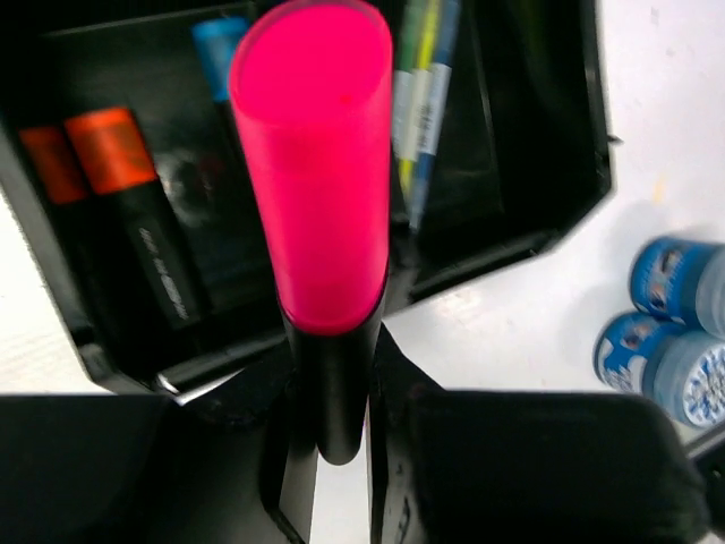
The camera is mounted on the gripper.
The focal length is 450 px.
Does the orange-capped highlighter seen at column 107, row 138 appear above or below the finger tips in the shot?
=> above
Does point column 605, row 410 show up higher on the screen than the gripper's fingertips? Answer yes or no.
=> no
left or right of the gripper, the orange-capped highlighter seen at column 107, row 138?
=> left
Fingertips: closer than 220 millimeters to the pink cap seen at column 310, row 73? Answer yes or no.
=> yes
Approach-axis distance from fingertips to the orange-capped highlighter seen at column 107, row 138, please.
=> 0.085 meters
